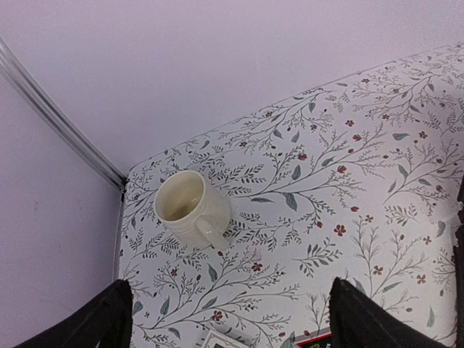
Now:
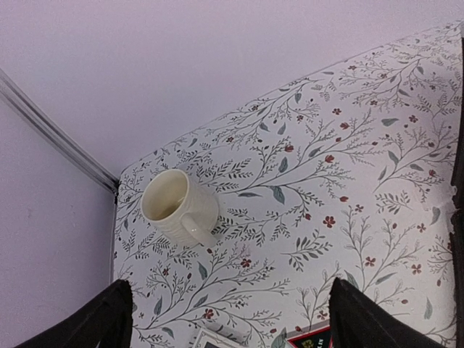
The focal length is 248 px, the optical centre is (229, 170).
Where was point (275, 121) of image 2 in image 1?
[288, 129]
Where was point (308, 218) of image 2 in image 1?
[319, 226]
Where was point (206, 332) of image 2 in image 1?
[215, 334]
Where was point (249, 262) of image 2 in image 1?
[260, 266]
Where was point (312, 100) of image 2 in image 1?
[325, 110]
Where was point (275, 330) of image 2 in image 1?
[283, 333]
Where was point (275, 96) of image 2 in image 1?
[289, 104]
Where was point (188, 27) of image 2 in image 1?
[209, 29]
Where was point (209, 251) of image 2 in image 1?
[219, 253]
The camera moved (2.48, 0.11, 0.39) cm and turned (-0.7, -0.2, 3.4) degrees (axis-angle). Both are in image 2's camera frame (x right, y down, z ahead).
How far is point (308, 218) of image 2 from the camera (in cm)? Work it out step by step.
Match in image 1: (319, 226)
Lens distortion: too large to triangulate
Depth ≈ 32.7 cm
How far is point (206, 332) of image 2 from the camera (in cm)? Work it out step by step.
Match in image 1: (215, 334)
Lens distortion: too large to triangulate
Depth ≈ 27.0 cm
